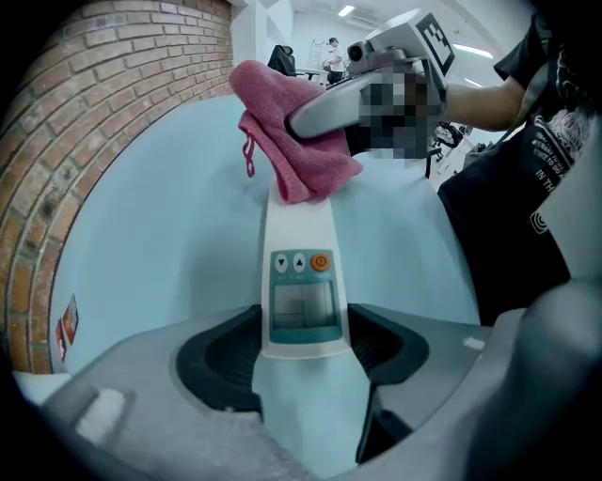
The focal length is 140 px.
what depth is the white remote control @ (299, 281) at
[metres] 0.089 metres
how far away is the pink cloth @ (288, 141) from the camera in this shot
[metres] 0.095 metres
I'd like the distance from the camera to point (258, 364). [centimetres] 8.8 centimetres
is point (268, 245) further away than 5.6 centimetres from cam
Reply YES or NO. YES
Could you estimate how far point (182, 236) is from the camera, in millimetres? 117 millimetres
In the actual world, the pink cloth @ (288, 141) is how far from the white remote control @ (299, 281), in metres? 0.102 metres
